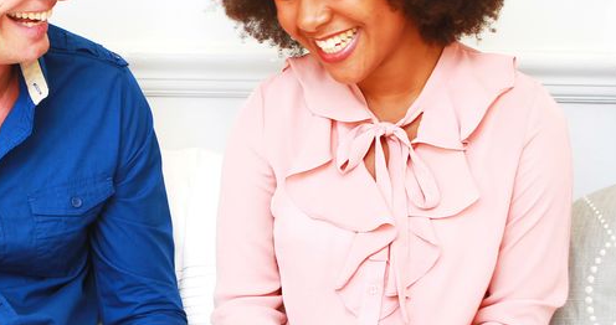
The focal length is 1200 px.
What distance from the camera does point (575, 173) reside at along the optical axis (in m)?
2.16

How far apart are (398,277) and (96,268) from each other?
1.65 ft

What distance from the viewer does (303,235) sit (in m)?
1.57

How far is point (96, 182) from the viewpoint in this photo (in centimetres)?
172

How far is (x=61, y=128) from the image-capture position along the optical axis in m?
1.71

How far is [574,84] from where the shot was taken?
212 cm

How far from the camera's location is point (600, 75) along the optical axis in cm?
211

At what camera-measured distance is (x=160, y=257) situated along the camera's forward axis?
1.77m

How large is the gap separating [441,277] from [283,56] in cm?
63

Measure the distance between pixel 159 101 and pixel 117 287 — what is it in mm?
492

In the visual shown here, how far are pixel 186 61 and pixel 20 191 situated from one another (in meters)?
0.53

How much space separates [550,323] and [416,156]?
359 millimetres

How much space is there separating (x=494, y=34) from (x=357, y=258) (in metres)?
0.72

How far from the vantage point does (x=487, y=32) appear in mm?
2102

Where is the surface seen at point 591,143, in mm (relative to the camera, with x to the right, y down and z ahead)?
(496, -35, 2155)

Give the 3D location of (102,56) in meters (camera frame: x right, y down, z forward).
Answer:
(-0.31, -0.16, 1.80)

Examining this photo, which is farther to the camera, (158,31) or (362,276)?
(158,31)

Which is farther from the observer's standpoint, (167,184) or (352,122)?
(167,184)

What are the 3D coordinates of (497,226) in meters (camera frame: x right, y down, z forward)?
(0.24, 0.08, 1.54)

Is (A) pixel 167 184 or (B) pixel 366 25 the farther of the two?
(A) pixel 167 184

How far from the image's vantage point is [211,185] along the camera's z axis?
189cm
